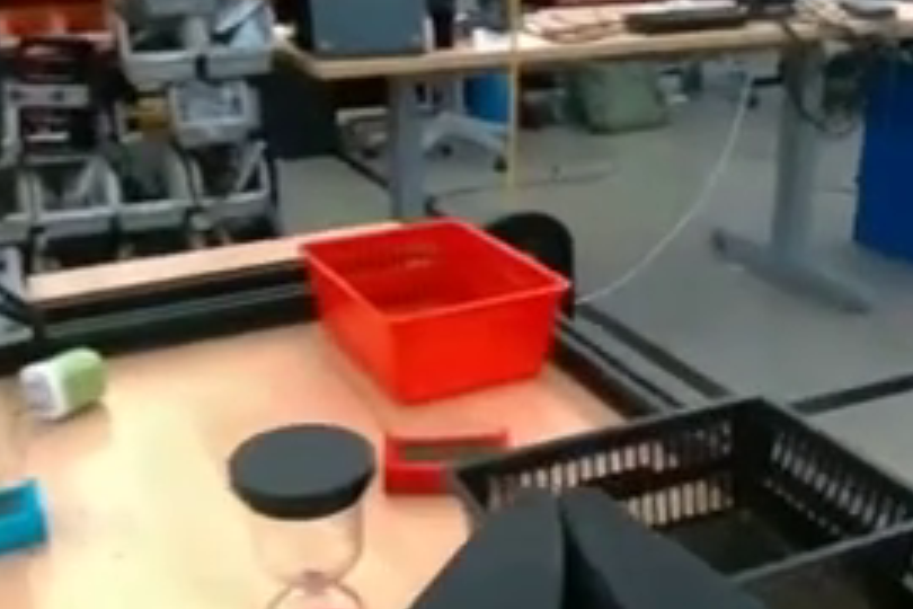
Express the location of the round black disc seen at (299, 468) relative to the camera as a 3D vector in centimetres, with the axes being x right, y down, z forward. (-4.5, 3.9, 34.0)
